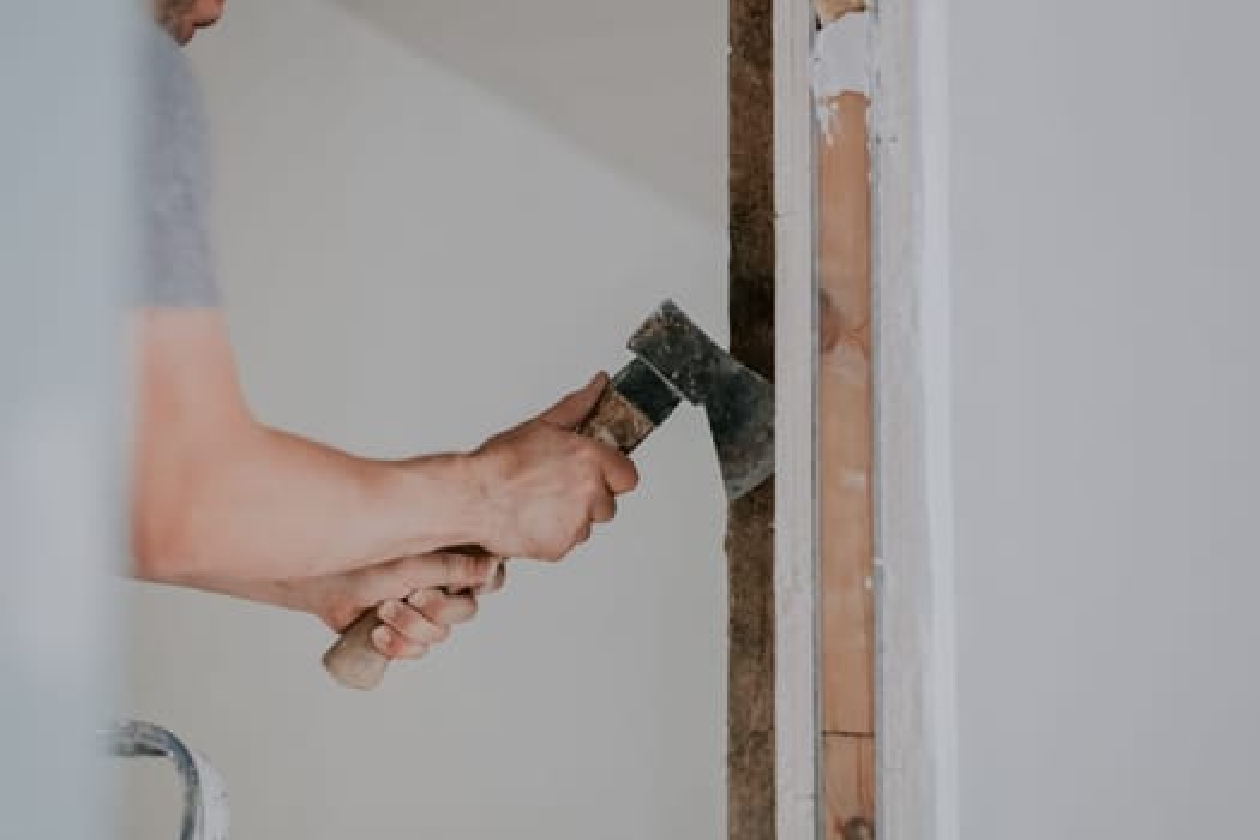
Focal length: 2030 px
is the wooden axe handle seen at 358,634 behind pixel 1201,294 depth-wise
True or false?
False.
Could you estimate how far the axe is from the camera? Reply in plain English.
Roughly 1.5 metres.
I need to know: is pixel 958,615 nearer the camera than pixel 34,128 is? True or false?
False.
